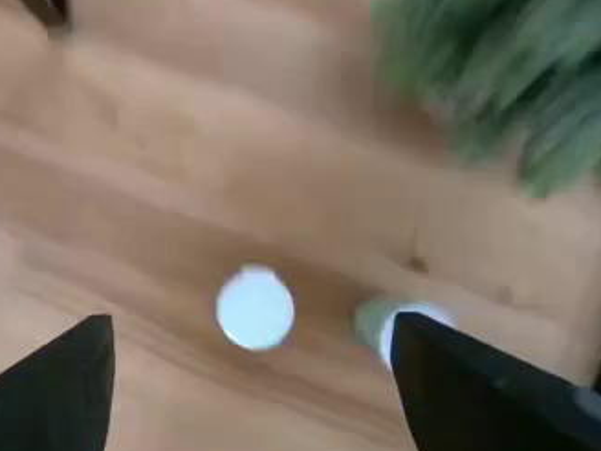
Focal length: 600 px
- which one is more distant the white cap at (253, 308) or the teal bottle at (372, 323)
Reply in plain English.
- Ranking the white cap at (253, 308) and the teal bottle at (372, 323) by depth, the farther comes out as the teal bottle.
- How long would a straight line from the white cap at (253, 308) to the teal bottle at (372, 323) be in inches? Reply in plain English.
- The distance from the white cap at (253, 308) to the teal bottle at (372, 323) is 3.3 inches.
- What's the distance between the spot at (360, 41) and the spot at (354, 290) in inches? Reply in plain English.
- The segment joining the spot at (360, 41) and the spot at (354, 290) has a length of 4.5 inches.
- Tell me how far into the scene the spot at (493, 180) sits, measured from the camera. Use inches. Reply in plain English.
- From the viewpoint of this photo, the spot at (493, 180) is 11.2 inches away.
